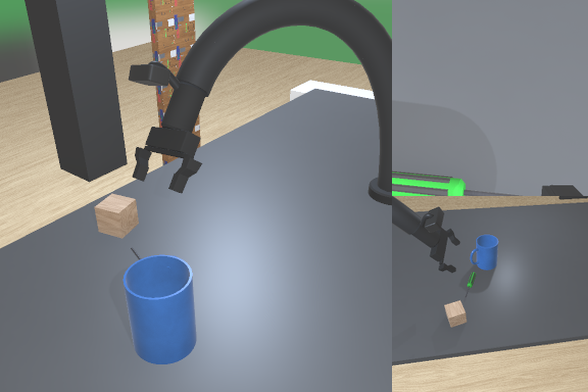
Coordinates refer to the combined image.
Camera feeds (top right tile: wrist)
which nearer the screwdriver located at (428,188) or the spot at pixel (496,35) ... The screwdriver located at (428,188)
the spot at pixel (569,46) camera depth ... 337 mm
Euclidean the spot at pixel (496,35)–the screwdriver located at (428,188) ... 149 mm
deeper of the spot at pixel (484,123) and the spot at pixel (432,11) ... The spot at pixel (432,11)
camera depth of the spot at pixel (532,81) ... 325 mm
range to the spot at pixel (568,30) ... 344 mm
